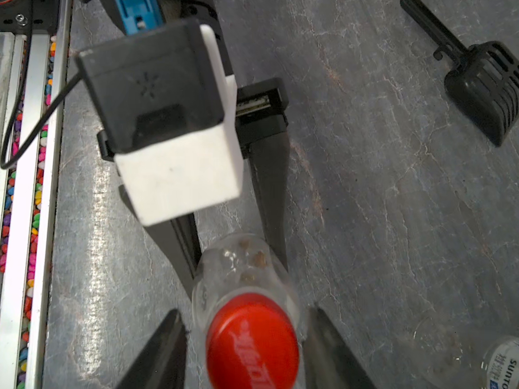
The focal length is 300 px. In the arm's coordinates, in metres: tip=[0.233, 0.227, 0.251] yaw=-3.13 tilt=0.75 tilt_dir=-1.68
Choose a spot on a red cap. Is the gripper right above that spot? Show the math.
Red cap: pixel (252, 352)
Where the gripper would land: (245, 329)
Gap right in the picture ≈ 0.002 m
Gap up in the picture ≈ -0.006 m
Picture right, in the arm's axes = (cos(yaw), sin(yaw)) = (cos(-3.13), sin(-3.13)) = (-1.000, -0.012)
Picture up, in the arm's axes = (-sin(yaw), cos(yaw)) = (0.012, -1.000)
Move = gap right × picture right + gap up × picture up = 0.002 × (-1.000, -0.012) + (-0.006) × (0.012, -1.000) = (-0.002, 0.006) m
New position = tip + move = (0.233, 0.227) + (-0.002, 0.006) = (0.231, 0.233) m
Distance to move = √((-0.002)² + 0.006²) = 0.006 m
Lined up (within 0.02 m)? 0.006 < 0.02, so yes
